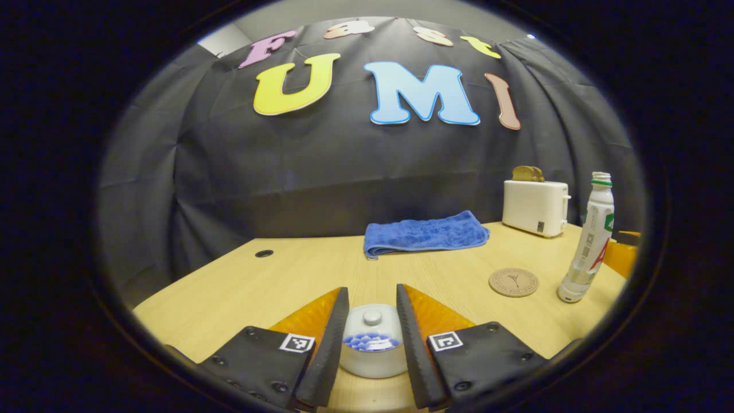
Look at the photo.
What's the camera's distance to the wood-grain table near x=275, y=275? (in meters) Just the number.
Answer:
0.343
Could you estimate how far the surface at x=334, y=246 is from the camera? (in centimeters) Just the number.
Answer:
52.9
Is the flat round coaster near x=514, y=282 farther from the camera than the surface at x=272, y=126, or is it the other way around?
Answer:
surface at x=272, y=126
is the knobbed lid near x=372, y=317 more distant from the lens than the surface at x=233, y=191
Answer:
no
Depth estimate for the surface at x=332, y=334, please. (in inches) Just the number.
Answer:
2.9
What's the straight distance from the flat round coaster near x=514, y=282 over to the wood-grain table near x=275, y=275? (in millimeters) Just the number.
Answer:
469
